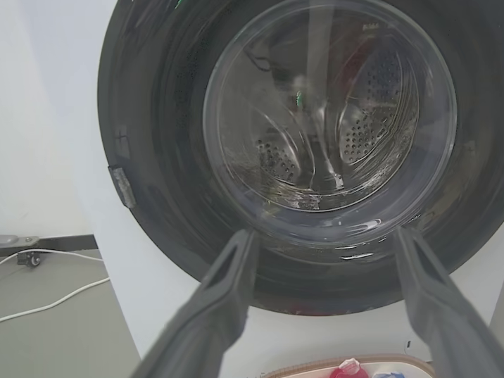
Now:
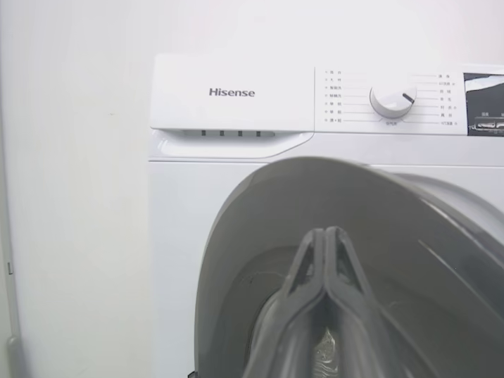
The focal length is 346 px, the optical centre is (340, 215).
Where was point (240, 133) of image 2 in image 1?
out of view
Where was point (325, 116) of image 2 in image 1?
out of view
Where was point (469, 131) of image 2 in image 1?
out of view
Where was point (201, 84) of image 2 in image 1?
out of view
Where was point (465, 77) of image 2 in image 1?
out of view
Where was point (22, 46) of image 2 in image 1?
out of view
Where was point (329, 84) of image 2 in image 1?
out of view
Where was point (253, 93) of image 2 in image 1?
out of view
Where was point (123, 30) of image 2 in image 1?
out of view
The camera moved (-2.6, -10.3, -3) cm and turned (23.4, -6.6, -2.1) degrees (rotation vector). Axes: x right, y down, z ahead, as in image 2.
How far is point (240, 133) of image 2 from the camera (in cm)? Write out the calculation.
Same point in image 1: out of view, so can't triangulate
Depth ~ 42.6 cm
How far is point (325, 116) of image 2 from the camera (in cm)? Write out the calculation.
Same point in image 1: out of view, so can't triangulate
Depth ~ 43.2 cm
